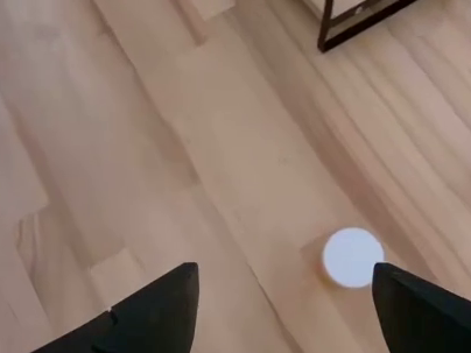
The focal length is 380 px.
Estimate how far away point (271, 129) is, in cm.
38.5
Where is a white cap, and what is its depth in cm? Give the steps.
Location: (352, 252)
Edges: (336, 283), (366, 231)
Apparent size = √((366 − 336)² + (283 − 231)²) = 60 px
Real size ≈ 4.5 cm
Distance = focal length × real size / apparent size = 380 × 4.5 / 60 = 28.5 cm
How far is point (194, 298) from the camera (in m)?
0.099
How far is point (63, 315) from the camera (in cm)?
34.7
